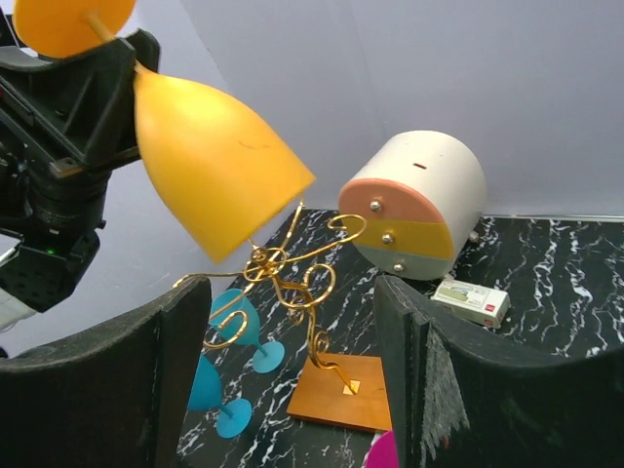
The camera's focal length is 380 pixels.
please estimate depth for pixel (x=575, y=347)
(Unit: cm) Approx. 55 cm.
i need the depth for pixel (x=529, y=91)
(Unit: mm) Approx. 650 mm.
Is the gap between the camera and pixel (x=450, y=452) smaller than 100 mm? Yes.
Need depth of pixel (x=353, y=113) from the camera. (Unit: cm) Approx. 88 cm.
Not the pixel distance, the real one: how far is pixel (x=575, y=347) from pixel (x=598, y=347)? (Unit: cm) Approx. 3 cm.
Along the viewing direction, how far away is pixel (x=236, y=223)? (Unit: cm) Approx. 19 cm.
